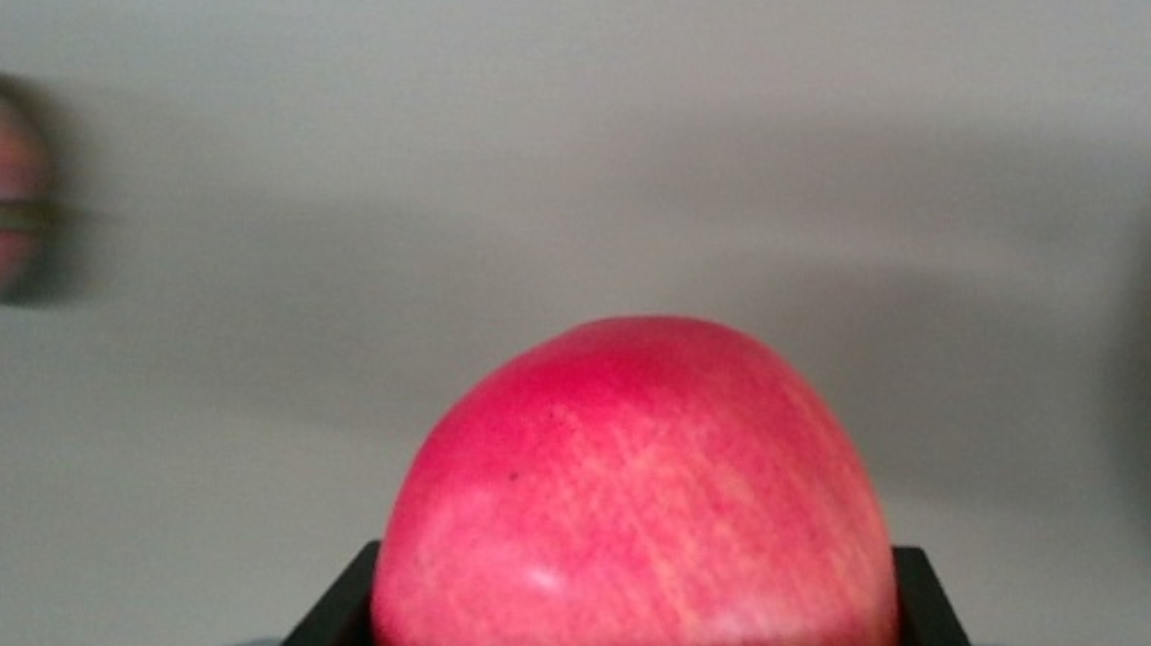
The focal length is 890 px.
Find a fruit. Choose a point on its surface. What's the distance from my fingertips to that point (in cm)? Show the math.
Where the fingertips would meet: pixel (653, 573), depth ~ 16.4 cm
Fruit: pixel (638, 601), depth ~ 10.9 cm
Ahead = object depth - fingertip depth = 10.9 - 16.4 = -5.5 cm
Right of the fingertips ~ 0.2 cm
Down from the fingertips ~ -1.6 cm
Total distance = sqrt(ahead**2 + right**2 + down**2) = sqrt((-5.5)**2 + 0.2**2 + (-1.6)**2) = 5.7 cm
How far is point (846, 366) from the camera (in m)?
0.300
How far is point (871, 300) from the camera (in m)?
0.293
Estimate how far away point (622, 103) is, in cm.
27.9
